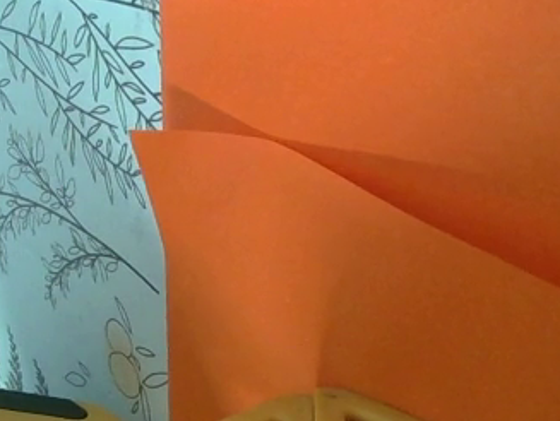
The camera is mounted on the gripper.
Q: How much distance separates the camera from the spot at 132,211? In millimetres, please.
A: 118 millimetres.
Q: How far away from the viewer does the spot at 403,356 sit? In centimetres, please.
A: The camera is 8.0 centimetres from the spot at 403,356.
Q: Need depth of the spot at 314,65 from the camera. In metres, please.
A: About 0.080 metres.
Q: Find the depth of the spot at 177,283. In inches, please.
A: It's roughly 4.4 inches from the lens.
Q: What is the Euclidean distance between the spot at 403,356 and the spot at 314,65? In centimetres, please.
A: Estimated: 3.6 centimetres.
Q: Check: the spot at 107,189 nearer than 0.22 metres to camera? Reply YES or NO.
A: YES
